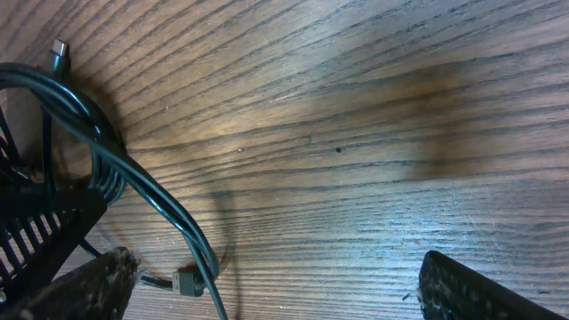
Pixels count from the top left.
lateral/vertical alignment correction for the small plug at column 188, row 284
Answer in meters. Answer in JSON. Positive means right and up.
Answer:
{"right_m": -0.060, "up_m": -0.077}
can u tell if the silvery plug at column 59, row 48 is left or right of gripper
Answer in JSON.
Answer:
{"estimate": "left"}
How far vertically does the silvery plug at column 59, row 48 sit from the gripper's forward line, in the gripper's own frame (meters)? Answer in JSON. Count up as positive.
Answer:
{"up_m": 0.061}
